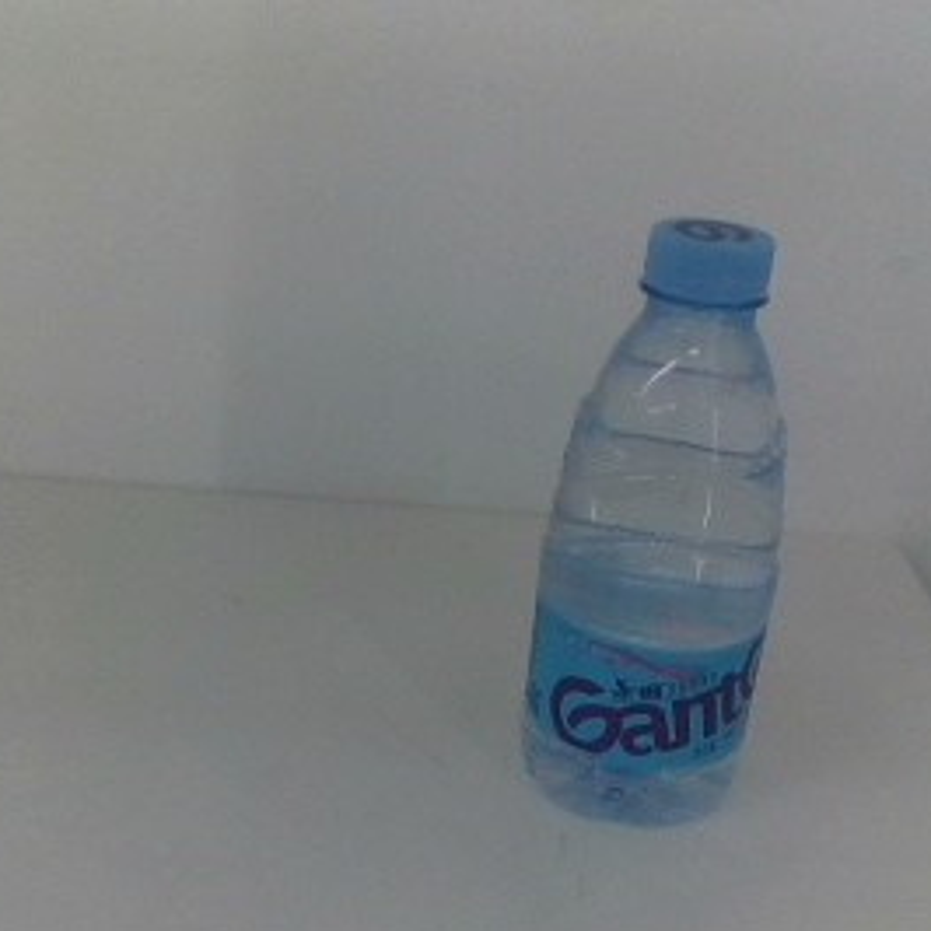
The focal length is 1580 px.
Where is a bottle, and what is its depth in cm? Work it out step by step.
Pixel: (656, 582)
Edge pixels: (610, 816), (724, 225)
Size in the image = √((724 - 610)² + (816 - 225)²) = 602 px
Actual size ≈ 16.1 cm
Distance from the camera = focal length × actual size / size in the image = 1580 × 16.1 / 602 = 42.3 cm
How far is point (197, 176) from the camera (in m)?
0.573
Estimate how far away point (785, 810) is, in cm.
46.1
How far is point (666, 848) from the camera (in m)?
0.439
